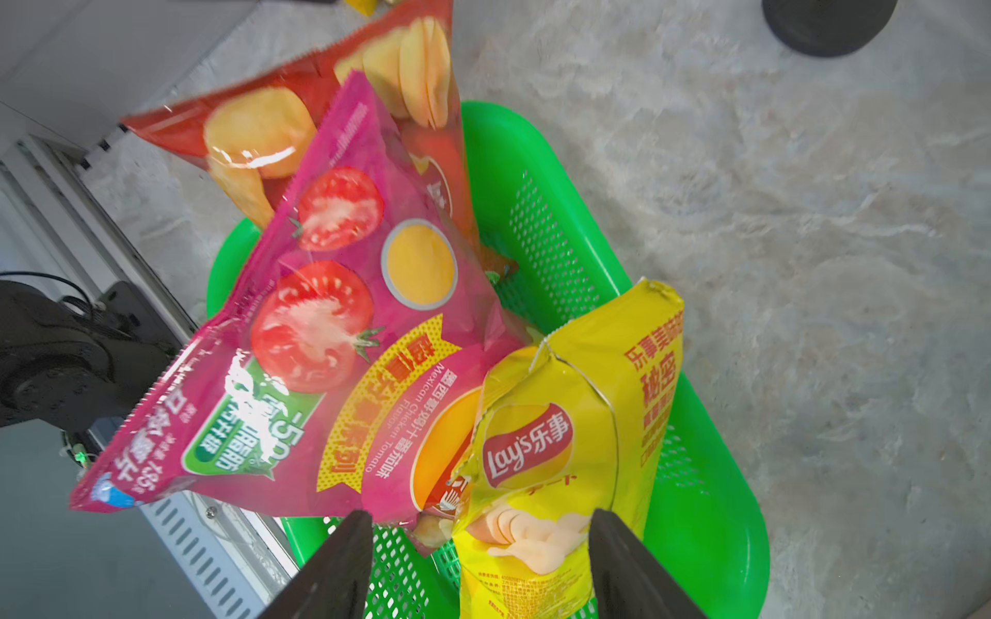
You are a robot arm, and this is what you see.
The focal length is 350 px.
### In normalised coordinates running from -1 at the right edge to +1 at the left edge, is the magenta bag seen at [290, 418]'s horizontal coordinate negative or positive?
Positive

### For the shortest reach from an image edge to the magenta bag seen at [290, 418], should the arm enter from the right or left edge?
Left

